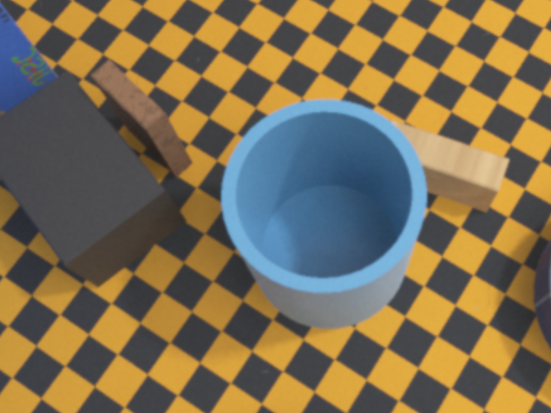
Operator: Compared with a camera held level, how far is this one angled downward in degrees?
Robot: 71
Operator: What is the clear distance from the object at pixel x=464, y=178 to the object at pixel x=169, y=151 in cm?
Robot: 8
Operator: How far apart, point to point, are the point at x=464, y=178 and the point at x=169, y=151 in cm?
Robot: 12
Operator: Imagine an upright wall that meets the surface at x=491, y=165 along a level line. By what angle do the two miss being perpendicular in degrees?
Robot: 0
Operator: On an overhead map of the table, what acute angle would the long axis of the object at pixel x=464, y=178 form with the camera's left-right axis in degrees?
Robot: 22
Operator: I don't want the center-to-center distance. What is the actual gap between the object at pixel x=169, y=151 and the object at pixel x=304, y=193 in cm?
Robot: 4
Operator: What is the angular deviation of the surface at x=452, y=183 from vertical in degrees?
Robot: 1
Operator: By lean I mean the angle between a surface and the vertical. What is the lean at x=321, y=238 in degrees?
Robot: 90
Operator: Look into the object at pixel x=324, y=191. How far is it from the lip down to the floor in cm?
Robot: 7
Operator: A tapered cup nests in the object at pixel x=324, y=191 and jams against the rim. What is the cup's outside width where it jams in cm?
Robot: 6
